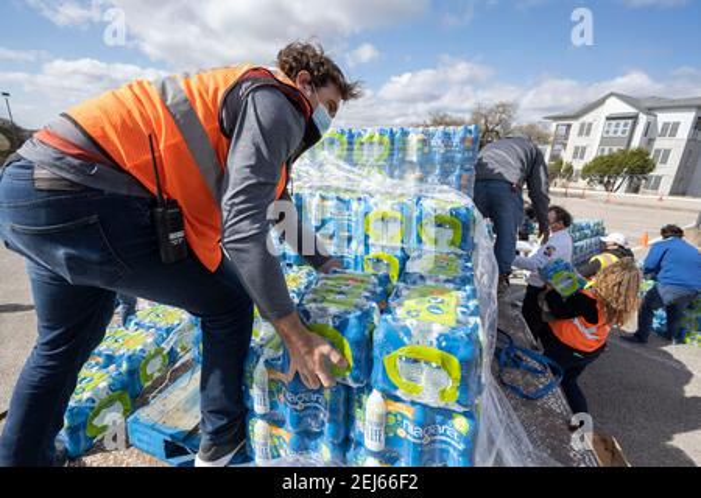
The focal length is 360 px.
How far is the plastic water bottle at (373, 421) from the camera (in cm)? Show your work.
Edge pixels: (376, 389), (374, 452)
Physical size ≈ 21.6 cm
Size in pixels = √((376 - 374)² + (452 - 389)²) = 63 px
Distance = focal length · physical size / size in pixels = 360 · 21.6 / 63 = 123.4 cm
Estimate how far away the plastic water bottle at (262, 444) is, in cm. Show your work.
Edge pixels: (260, 419), (262, 464)
Physical size ≈ 17.8 cm
Size in pixels = √((262 - 260)² + (464 - 419)²) = 45 px
Distance = focal length · physical size / size in pixels = 360 · 17.8 / 45 = 142.4 cm
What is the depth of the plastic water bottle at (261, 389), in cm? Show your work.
Edge pixels: (260, 357), (263, 414)
Physical size ≈ 21.4 cm
Size in pixels = √((263 - 260)² + (414 - 357)²) = 57 px
Distance = focal length · physical size / size in pixels = 360 · 21.4 / 57 = 135.2 cm
